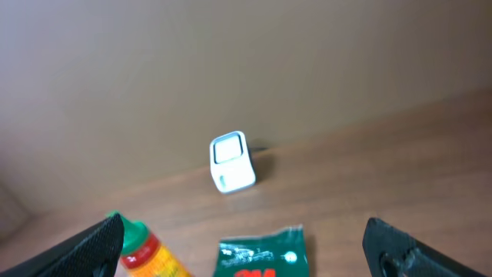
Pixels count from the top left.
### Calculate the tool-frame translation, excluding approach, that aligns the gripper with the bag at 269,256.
right 35 mm; down 225 mm

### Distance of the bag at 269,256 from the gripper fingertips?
approx. 288 mm

